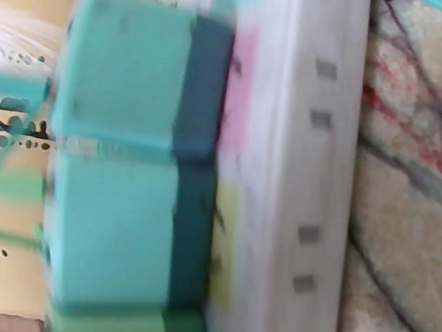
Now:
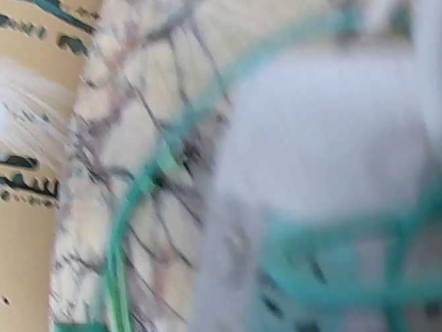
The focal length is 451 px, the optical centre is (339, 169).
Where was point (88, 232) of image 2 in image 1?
hidden
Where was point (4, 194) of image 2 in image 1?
[0, 139]
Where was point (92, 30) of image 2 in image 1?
out of view
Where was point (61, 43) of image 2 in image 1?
out of view
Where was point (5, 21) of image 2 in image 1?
out of view
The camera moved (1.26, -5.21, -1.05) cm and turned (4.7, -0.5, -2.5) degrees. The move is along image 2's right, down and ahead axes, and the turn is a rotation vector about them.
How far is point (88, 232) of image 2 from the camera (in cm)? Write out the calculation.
Match in image 1: hidden, so can't triangulate
Depth ≈ 33.1 cm
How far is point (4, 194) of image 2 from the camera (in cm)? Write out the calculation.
Match in image 1: (0, 139)
Lens distortion: too large to triangulate
Depth ≈ 45.2 cm
